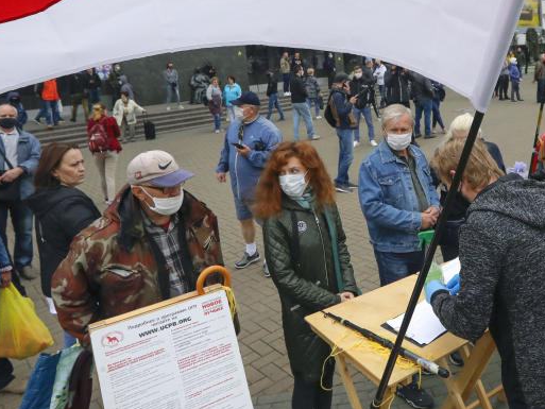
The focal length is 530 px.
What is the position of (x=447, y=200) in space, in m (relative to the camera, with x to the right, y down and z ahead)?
(0.55, -0.01, 1.61)

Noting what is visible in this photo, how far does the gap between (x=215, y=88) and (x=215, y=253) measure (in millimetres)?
15129

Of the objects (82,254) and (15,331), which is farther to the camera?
(15,331)

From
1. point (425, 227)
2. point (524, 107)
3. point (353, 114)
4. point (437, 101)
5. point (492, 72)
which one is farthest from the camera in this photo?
point (524, 107)

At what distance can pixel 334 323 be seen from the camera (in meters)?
2.92

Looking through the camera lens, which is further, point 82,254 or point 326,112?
point 326,112

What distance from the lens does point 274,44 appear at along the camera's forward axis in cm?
177

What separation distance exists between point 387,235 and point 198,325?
1.82 metres

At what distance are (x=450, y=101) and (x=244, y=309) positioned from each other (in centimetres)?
1868

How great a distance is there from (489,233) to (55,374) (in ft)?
6.74

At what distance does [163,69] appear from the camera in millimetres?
23468

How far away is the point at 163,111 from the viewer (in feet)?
69.5

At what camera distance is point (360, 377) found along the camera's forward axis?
426 cm

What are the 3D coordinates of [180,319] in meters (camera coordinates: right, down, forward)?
(-0.41, 0.51, 2.52)

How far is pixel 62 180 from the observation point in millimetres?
4149

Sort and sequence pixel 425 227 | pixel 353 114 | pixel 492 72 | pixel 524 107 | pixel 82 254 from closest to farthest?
pixel 492 72
pixel 82 254
pixel 425 227
pixel 353 114
pixel 524 107

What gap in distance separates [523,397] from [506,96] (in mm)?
21075

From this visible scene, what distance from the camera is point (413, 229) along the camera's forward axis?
375 centimetres

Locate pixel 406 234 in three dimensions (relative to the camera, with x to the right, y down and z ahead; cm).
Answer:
(99, 21, 384)

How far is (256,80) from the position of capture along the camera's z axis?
2812 centimetres

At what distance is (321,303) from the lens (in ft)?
10.2

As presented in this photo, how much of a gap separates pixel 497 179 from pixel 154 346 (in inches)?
66.6

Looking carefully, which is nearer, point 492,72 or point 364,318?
point 492,72
